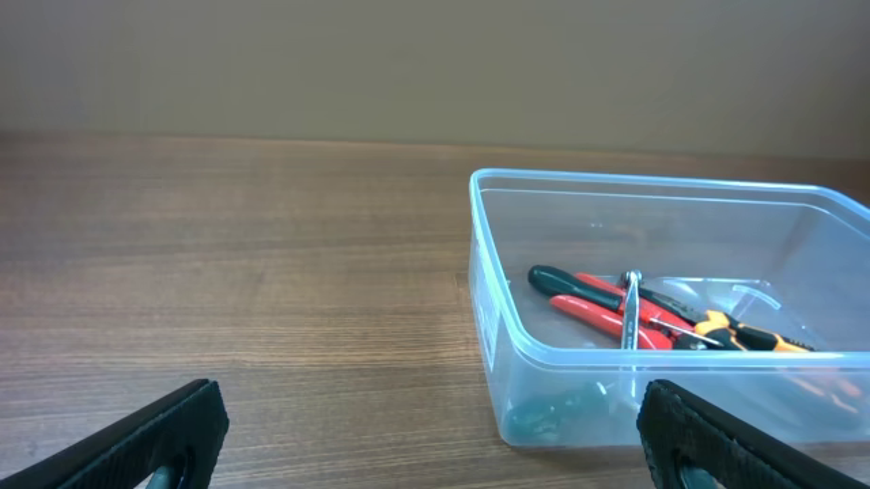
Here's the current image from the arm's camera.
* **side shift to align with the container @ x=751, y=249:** right 28cm
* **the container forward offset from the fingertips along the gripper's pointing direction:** 28cm
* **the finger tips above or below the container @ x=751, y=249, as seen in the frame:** below
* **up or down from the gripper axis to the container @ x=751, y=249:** down
